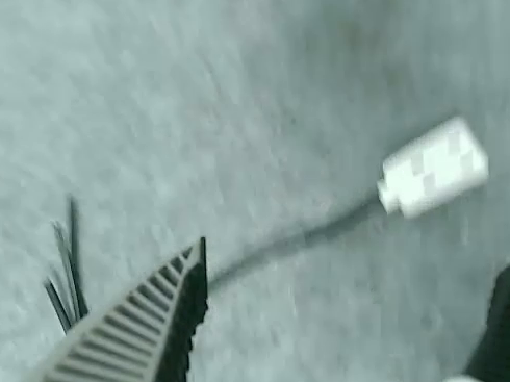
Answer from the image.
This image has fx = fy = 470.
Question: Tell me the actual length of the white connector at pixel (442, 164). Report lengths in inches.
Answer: 2.5 inches end to end.

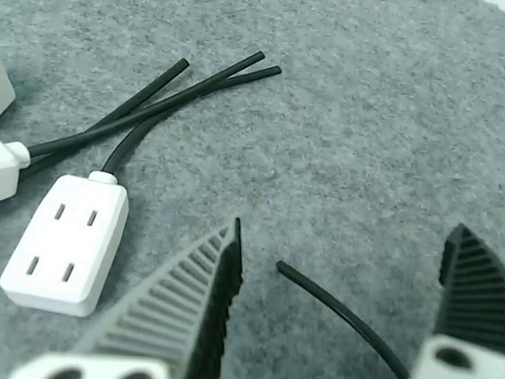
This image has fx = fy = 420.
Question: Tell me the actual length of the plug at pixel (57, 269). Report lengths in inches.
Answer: 1.9 inches end to end.

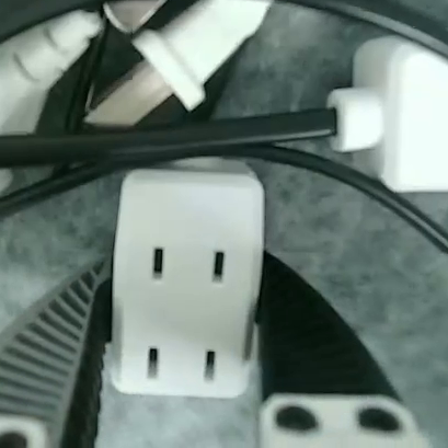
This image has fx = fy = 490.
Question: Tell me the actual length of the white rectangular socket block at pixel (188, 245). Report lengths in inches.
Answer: 2.1 inches end to end.

